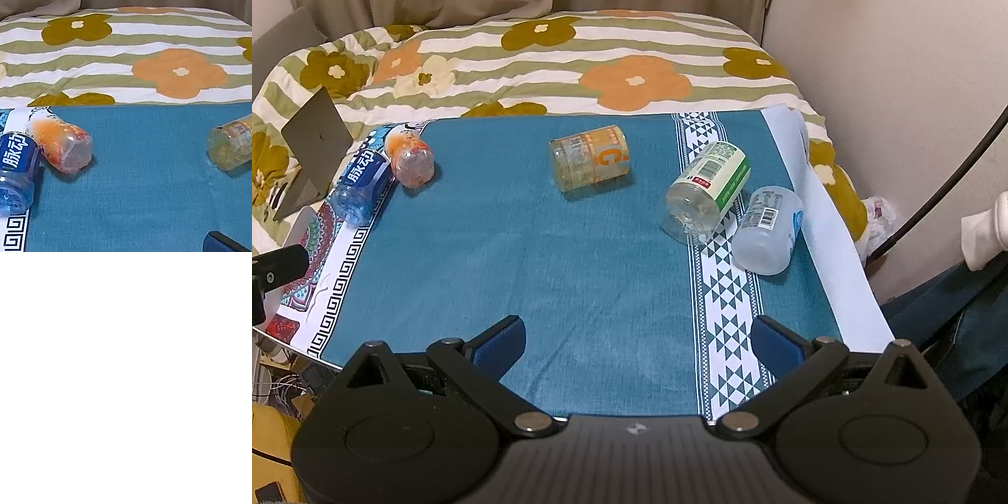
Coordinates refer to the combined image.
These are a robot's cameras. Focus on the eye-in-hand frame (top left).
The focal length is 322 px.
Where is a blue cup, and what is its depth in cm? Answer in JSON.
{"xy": [11, 174], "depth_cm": 34.5}
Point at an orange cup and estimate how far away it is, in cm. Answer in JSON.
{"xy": [65, 143], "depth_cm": 38.6}
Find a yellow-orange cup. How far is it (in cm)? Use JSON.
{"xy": [240, 141], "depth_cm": 37.5}
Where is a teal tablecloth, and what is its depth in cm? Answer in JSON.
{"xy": [128, 208], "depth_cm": 37.9}
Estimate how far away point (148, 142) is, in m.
0.456
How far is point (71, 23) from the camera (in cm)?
114.6
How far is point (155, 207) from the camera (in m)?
0.378
